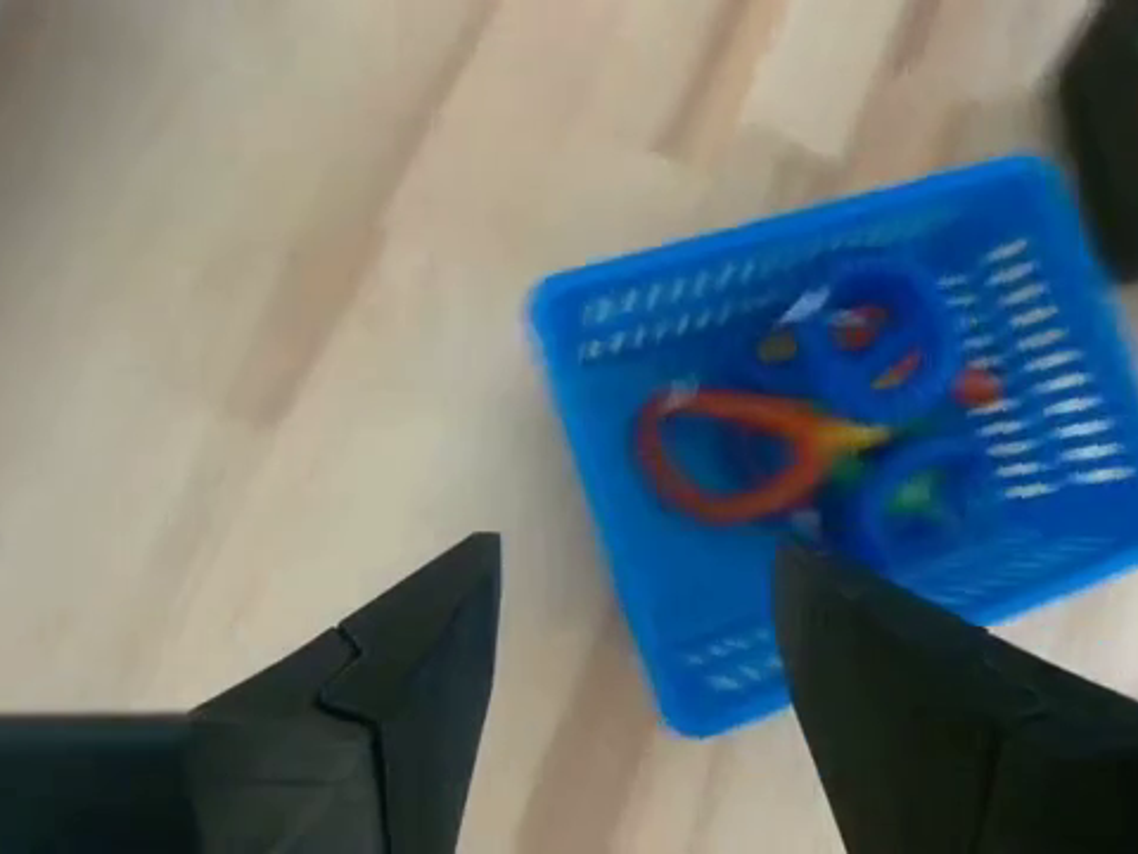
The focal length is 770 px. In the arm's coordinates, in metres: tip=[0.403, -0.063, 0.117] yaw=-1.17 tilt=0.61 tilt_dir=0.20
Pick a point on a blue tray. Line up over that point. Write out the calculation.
Blue tray: pixel (641, 316)
Going straight down, the gripper lands at: (557, 592)
Gap right in the picture ≈ 0.019 m
Gap up in the picture ≈ 0.075 m
Picture right, in the arm's axes = (cos(yaw), sin(yaw)) = (cos(-1.17), sin(-1.17)) = (0.390, -0.921)
Picture up, in the arm's axes = (-sin(yaw), cos(yaw)) = (0.921, 0.390)
Move = gap right × picture right + gap up × picture up = 0.019 × (0.390, -0.921) + 0.075 × (0.921, 0.390) = (0.076, 0.012) m
Target = tip + move = (0.403, -0.063) + (0.076, 0.012) = (0.479, -0.051) m
Distance to move = √(0.076² + 0.012²) = 0.077 m
Already lined up (within 0.02 m)? 0.077 ≥ 0.02, so no
